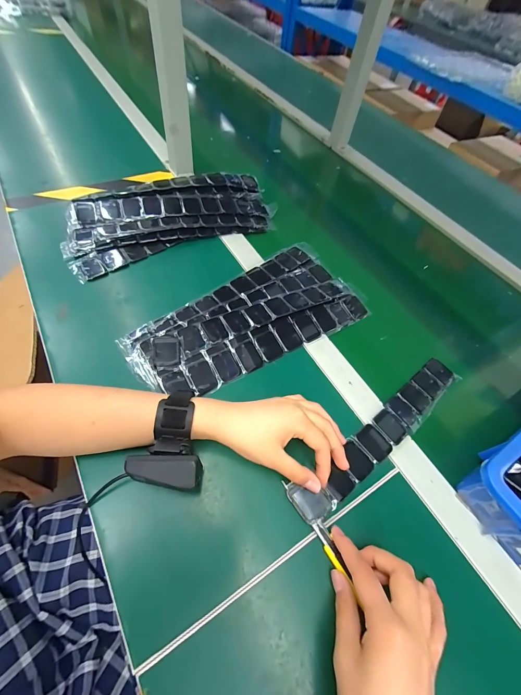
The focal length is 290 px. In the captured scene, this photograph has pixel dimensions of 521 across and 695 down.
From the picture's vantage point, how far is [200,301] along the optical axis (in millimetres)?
425

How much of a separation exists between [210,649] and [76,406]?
0.778ft

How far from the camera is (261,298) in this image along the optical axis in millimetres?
434

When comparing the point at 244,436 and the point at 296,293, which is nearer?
the point at 244,436

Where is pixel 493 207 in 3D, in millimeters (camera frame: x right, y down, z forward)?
(563, -340, 703)

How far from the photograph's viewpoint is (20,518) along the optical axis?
38.7 centimetres

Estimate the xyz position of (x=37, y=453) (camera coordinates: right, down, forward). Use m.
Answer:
(-0.216, 0.102, 0.280)

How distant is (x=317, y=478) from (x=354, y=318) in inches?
9.94

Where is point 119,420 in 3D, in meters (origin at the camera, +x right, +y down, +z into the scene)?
(-0.134, 0.069, 0.275)

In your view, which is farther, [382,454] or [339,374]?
[339,374]

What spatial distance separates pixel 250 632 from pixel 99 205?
583 mm

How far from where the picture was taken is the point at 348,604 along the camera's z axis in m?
0.24

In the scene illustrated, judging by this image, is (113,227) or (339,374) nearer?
(339,374)

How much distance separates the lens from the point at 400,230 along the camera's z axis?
148.5 centimetres

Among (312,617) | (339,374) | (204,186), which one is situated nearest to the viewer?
(312,617)

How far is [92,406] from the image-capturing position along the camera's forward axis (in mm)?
276

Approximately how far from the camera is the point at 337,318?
0.45 metres

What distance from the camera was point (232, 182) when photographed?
1.782 feet

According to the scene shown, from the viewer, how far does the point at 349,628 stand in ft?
0.75

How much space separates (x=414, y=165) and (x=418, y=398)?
0.69 metres

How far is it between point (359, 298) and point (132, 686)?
22.94 inches

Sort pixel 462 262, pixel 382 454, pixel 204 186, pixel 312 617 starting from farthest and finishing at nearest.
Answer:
pixel 462 262 → pixel 204 186 → pixel 382 454 → pixel 312 617

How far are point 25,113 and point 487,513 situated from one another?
144.4cm
